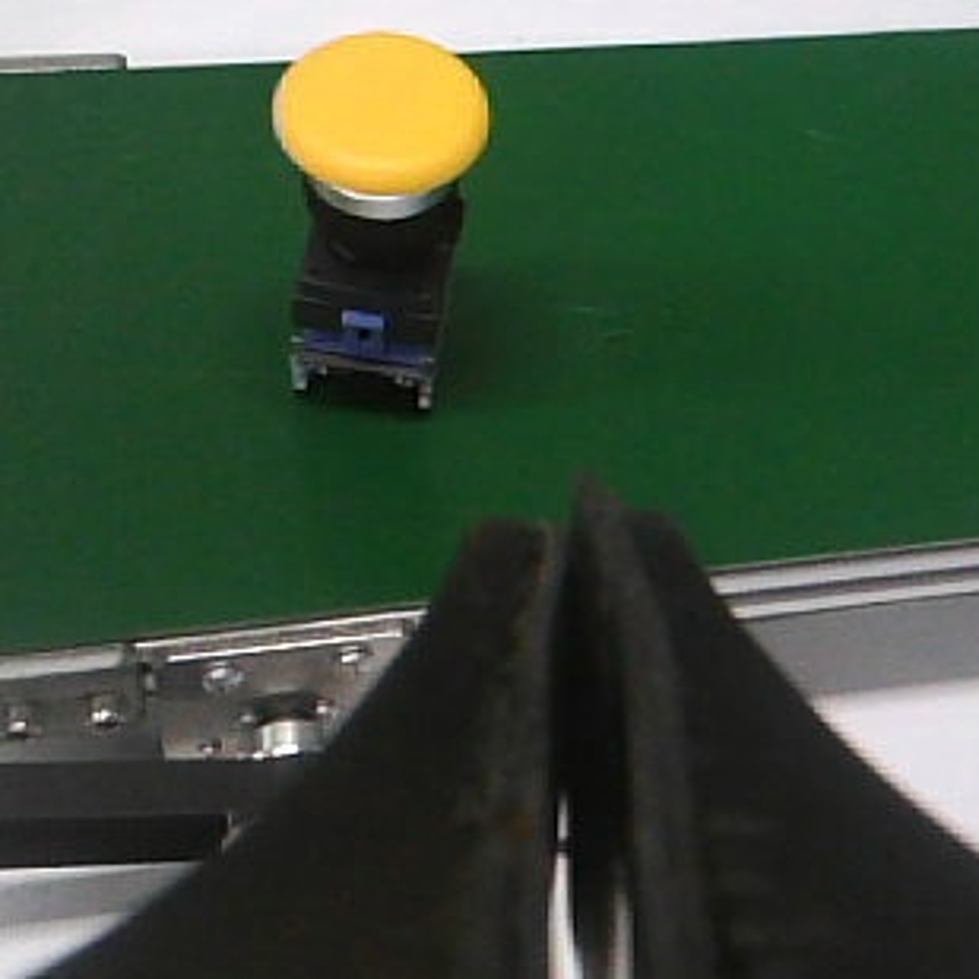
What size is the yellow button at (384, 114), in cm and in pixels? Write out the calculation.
Physical size ≈ 3.7 cm
Edge pixels: (274, 114), (486, 114)
Apparent size = 486 - 274 = 212 px
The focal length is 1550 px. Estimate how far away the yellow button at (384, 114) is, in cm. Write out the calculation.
Distance = focal length × physical size / apparent size = 1550 × 3.7 / 212 = 27.1 cm
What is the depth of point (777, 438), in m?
0.328
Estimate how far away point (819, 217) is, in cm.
36.9
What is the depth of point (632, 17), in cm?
50.5
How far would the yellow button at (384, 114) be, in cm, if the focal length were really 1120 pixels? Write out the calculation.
Distance = focal length × physical size / apparent size = 1120 × 3.7 / 212 = 19.5 cm
